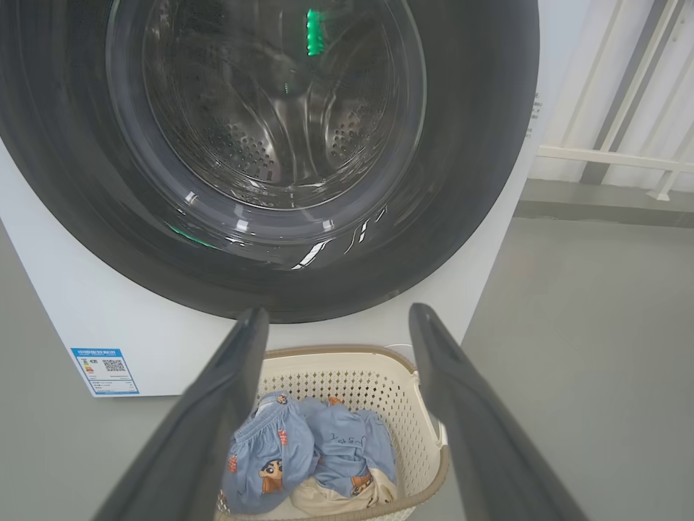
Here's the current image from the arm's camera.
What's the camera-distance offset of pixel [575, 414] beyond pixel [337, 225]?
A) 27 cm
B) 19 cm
B
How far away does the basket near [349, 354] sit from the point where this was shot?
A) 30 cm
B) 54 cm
B
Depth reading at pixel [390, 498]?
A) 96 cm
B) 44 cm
B
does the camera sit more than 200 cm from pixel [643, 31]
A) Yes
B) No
B
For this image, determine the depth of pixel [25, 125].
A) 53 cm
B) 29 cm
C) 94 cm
B
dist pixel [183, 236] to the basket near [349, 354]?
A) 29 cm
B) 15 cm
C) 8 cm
A
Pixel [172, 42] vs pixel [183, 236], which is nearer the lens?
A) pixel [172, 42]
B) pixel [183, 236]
A
